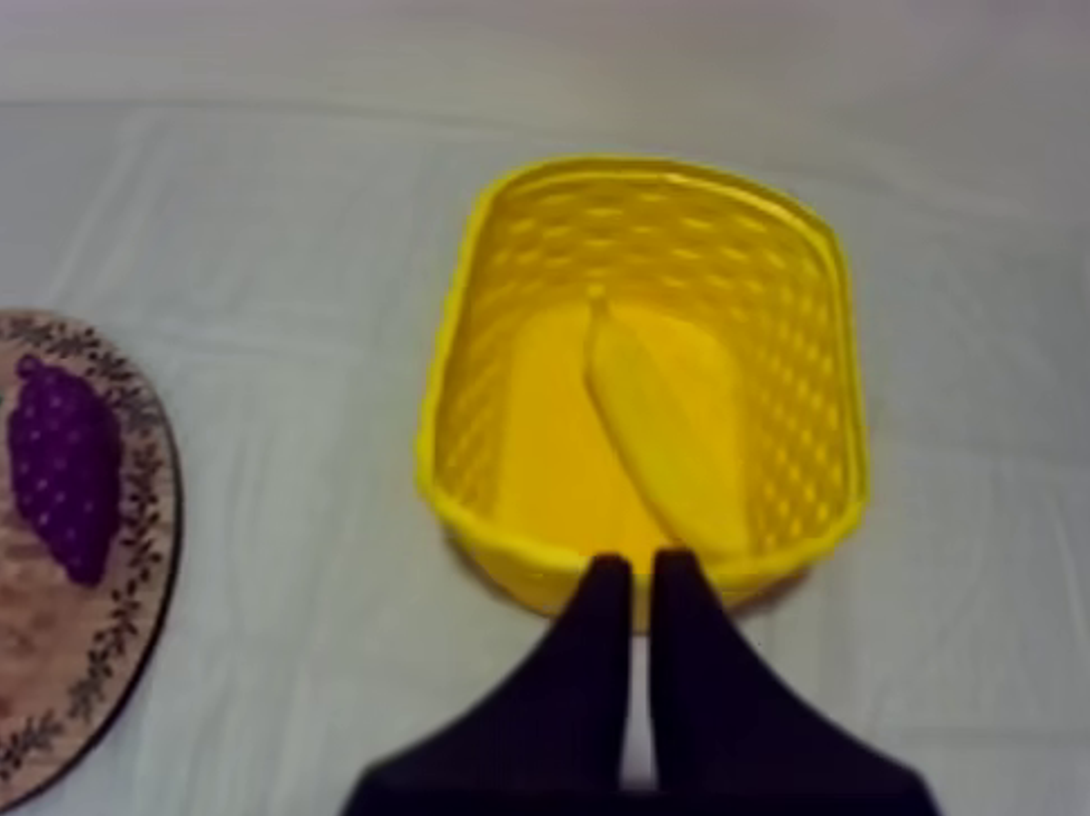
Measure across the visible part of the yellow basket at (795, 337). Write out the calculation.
Real size ≈ 17.9 cm
Edge pixels: (432, 361), (864, 426)
Apparent size = sqrt((864 - 432)^2 + (426 - 361)^2) = 437 px
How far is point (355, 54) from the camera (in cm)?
51.6
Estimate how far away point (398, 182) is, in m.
0.522
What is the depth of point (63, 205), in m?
0.474
